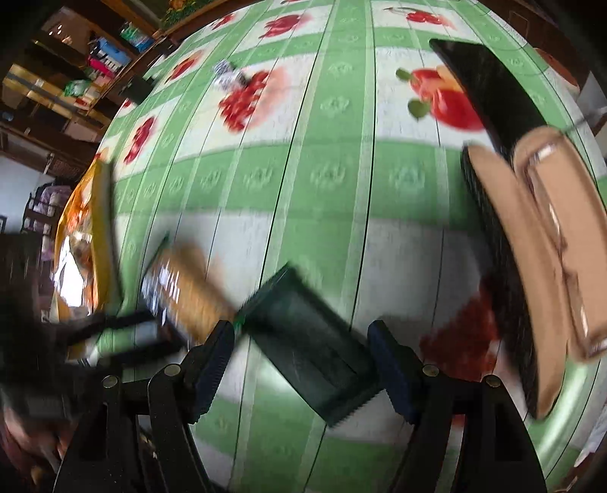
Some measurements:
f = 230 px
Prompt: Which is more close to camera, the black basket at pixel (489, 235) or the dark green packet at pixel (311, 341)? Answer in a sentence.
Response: In the comparison between the black basket at pixel (489, 235) and the dark green packet at pixel (311, 341), the closer to the camera is the black basket.

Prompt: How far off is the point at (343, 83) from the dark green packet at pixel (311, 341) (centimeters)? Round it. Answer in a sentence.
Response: The actual distance between the dark green packet at pixel (311, 341) and the point at (343, 83) is close to 20 cm.

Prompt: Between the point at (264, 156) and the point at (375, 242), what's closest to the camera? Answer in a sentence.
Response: Of the point at (264, 156) and the point at (375, 242), the camera is closer to the point at (375, 242).

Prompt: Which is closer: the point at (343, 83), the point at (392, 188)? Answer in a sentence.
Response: Comparing the point at (343, 83) with the point at (392, 188), the nearer to the camera is the point at (392, 188).

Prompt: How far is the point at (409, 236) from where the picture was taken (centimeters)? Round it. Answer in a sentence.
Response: Along the camera's viewing axis, the point at (409, 236) is 12 cm out.

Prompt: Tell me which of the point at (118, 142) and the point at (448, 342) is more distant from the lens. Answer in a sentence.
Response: Of the point at (118, 142) and the point at (448, 342), the one farther from the camera is the point at (118, 142).

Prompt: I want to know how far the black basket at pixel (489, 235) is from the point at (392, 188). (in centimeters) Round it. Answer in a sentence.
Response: A string stretched from the black basket at pixel (489, 235) to the point at (392, 188) would measure 7 cm.

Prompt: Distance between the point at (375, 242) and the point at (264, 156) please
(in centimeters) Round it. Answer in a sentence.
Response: A straight line from the point at (375, 242) to the point at (264, 156) would be 11 cm long.

